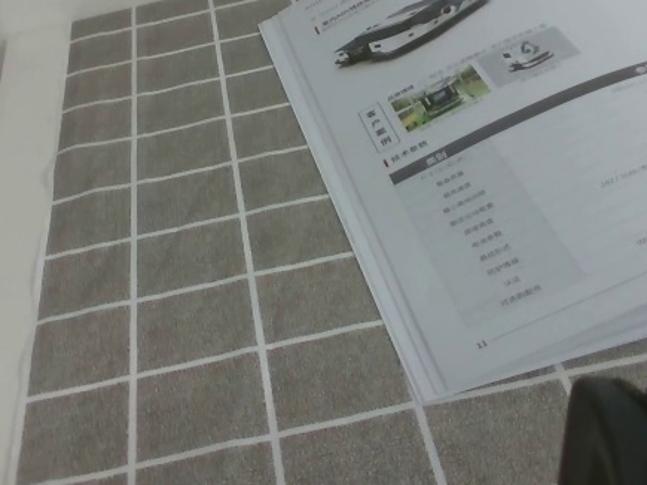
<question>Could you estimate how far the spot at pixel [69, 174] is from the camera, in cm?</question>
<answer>44.8 centimeters from the camera.</answer>
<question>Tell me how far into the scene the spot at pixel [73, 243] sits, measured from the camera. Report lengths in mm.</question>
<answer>Maybe 408 millimeters.</answer>
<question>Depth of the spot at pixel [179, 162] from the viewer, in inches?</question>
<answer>I'd estimate 17.3 inches.</answer>
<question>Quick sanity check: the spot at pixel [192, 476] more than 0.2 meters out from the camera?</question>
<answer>yep</answer>
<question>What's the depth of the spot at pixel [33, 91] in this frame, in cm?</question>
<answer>51.6 centimeters from the camera.</answer>
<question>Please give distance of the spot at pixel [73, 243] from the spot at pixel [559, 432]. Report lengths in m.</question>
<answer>Around 0.229 meters.</answer>
